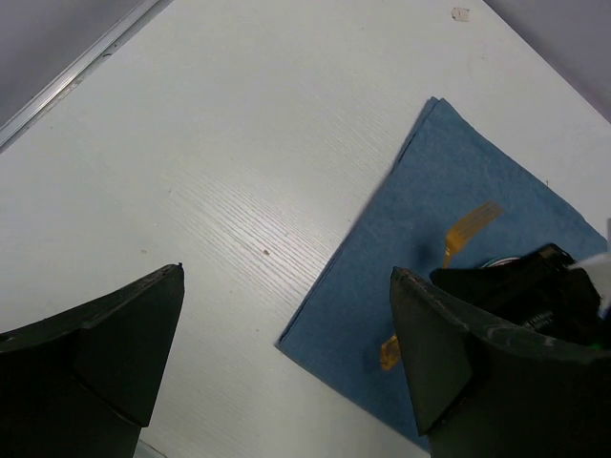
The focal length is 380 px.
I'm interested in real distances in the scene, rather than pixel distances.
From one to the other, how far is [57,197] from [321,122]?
0.28 metres

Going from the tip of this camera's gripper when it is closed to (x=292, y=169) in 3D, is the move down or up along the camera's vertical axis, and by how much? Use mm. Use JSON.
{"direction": "up", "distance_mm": 86}

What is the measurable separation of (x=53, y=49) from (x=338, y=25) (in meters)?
0.31

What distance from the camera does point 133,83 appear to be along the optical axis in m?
0.38

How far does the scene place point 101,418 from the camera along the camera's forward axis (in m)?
0.09

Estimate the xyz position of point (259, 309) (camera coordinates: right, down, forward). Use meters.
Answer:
(-0.039, 0.078, 0.378)

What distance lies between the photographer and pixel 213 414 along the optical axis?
35.2 cm

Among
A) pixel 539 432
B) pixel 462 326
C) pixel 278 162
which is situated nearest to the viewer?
pixel 539 432

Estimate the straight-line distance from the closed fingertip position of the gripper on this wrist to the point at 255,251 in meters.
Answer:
0.24

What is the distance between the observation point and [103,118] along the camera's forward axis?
1.208 feet

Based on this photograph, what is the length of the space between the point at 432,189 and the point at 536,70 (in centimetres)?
27.7

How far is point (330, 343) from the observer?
1.279 feet

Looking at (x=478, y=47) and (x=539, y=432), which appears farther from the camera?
(x=478, y=47)

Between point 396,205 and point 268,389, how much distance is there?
0.24 meters

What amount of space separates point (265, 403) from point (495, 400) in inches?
13.15

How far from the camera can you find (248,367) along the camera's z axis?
0.37 metres

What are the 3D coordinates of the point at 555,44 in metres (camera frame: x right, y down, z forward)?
(0.376, -0.275, 0.542)

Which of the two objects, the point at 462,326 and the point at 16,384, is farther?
the point at 462,326

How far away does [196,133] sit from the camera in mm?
390

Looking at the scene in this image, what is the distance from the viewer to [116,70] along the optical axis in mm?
379

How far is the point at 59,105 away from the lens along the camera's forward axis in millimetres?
360

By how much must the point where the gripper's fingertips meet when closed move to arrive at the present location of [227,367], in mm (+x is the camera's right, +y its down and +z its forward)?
(-63, 114, 212)

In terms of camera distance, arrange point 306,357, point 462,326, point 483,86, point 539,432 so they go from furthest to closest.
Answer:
point 483,86
point 306,357
point 462,326
point 539,432

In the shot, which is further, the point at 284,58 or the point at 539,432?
the point at 284,58

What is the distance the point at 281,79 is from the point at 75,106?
21.4 cm

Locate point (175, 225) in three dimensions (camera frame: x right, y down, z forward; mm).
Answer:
(-121, -7, 370)

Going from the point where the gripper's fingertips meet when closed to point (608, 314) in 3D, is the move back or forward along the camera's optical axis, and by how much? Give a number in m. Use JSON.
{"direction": "forward", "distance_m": 0.053}
